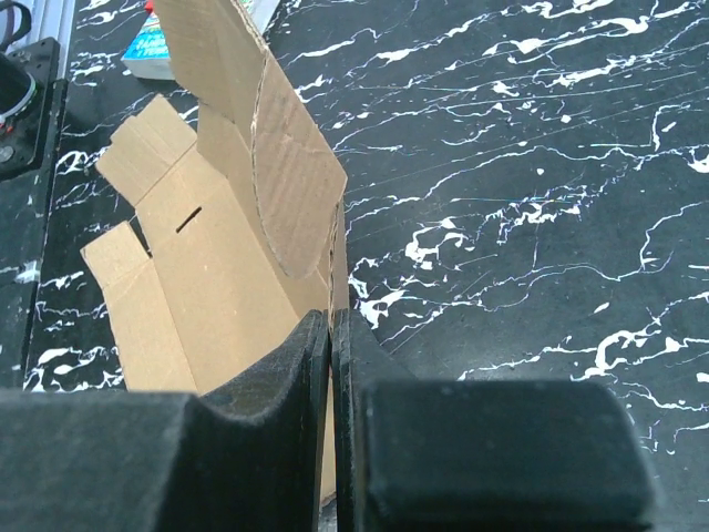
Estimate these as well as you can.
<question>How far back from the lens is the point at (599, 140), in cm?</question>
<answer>29.9 centimetres.</answer>
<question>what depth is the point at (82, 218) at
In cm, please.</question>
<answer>38.8 centimetres.</answer>
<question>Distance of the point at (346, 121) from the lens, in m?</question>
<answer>0.360 metres.</answer>
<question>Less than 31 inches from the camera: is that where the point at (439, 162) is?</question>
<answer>Yes.</answer>
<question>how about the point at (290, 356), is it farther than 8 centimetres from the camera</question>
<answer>Yes.</answer>
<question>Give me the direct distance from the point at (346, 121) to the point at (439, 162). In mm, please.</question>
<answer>90 millimetres.</answer>
